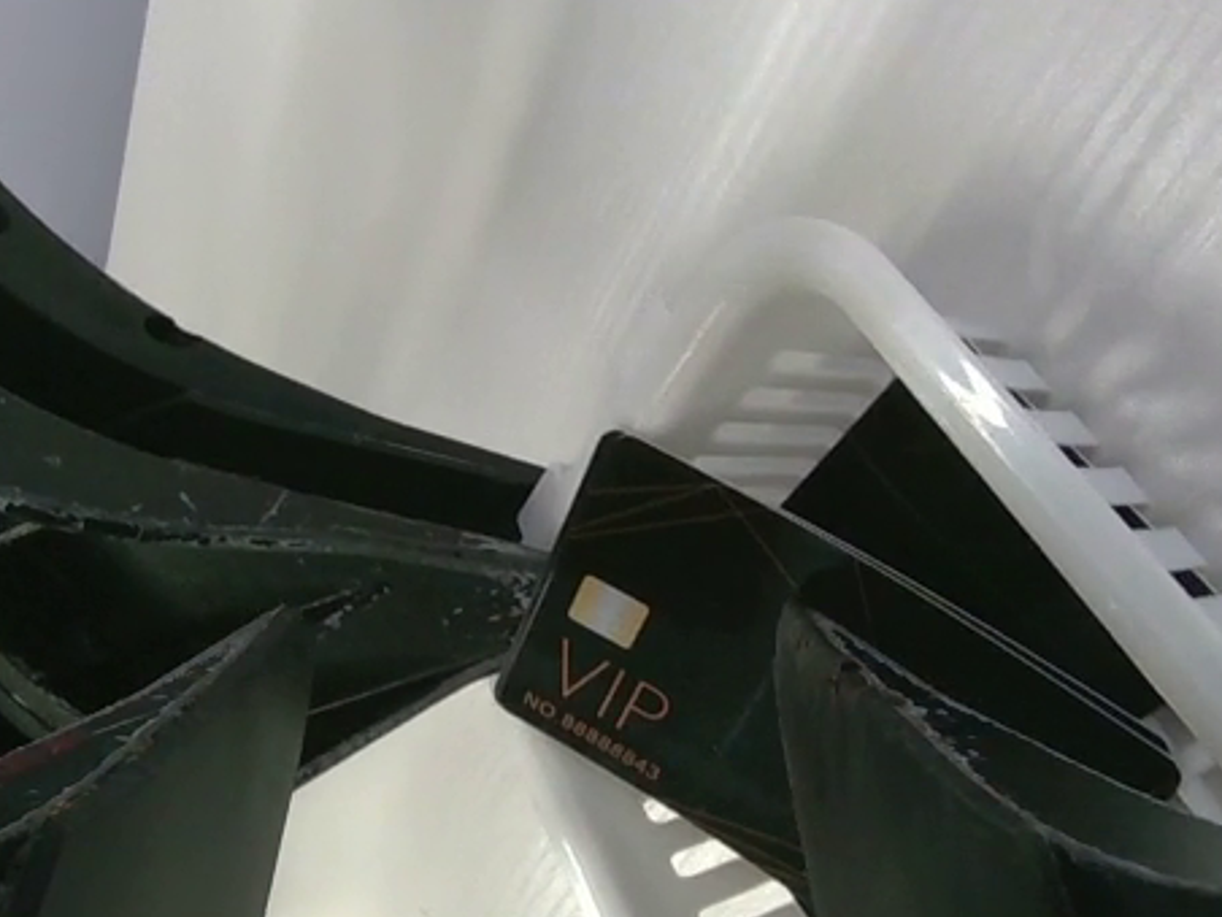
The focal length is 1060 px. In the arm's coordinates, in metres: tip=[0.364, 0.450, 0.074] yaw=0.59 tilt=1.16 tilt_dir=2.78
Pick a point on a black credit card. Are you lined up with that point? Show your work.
Black credit card: at (639, 666)
Going straight down, the gripper lands at: (793, 601)
Error right in the picture ~ 0.003 m
Error up in the picture ~ -0.006 m
Picture right, in the arm's axes = (cos(yaw), sin(yaw)) = (cos(0.59), sin(0.59)) = (0.831, 0.556)
Picture up, in the arm's axes = (-sin(yaw), cos(yaw)) = (-0.556, 0.831)
Move = error right * picture right + error up * picture up = 0.003 * (0.831, 0.556) + (-0.006) * (-0.556, 0.831) = (0.006, -0.003) m
Goal = tip + move = (0.364, 0.450) + (0.006, -0.003) = (0.370, 0.447) m
Distance to move = sqrt(0.006**2 + (-0.003)**2) = 0.007 m
Lined up (within 0.02 m)? 0.007 < 0.02, so yes
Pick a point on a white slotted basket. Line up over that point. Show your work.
White slotted basket: at (782, 336)
Going straight down, the gripper lands at: (793, 601)
Error right in the picture ~ 0.024 m
Error up in the picture ~ 0.041 m
Picture right, in the arm's axes = (cos(yaw), sin(yaw)) = (cos(0.59), sin(0.59)) = (0.831, 0.556)
Picture up, in the arm's axes = (-sin(yaw), cos(yaw)) = (-0.556, 0.831)
Move = error right * picture right + error up * picture up = 0.024 * (0.831, 0.556) + 0.041 * (-0.556, 0.831) = (-0.003, 0.047) m
Goal = tip + move = (0.364, 0.450) + (-0.003, 0.047) = (0.361, 0.497) m
Distance to move = sqrt((-0.003)**2 + 0.047**2) = 0.047 m
Lined up before moving (within 0.02 m)? 0.047 >= 0.02, so no
